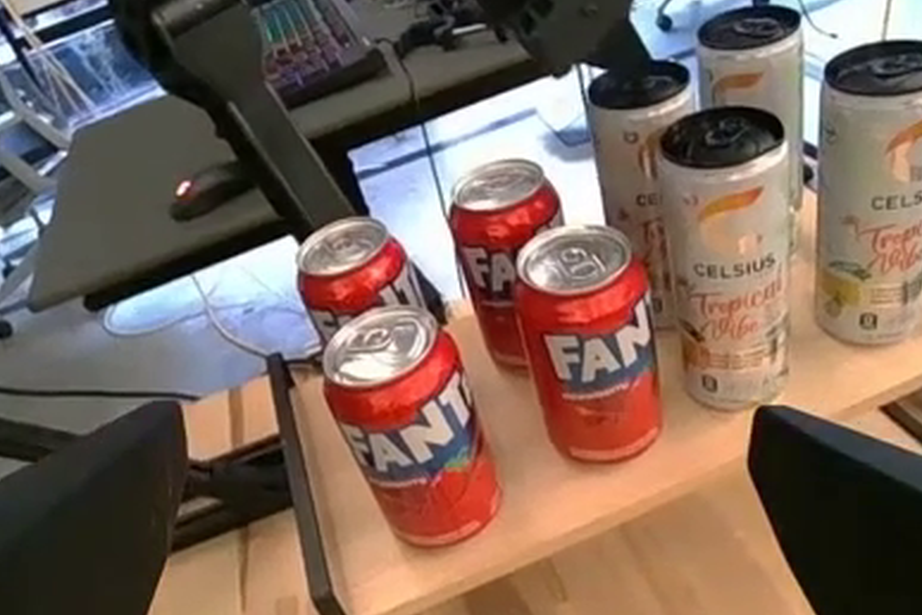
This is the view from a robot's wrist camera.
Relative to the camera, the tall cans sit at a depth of 36cm.
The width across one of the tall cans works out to 6cm.
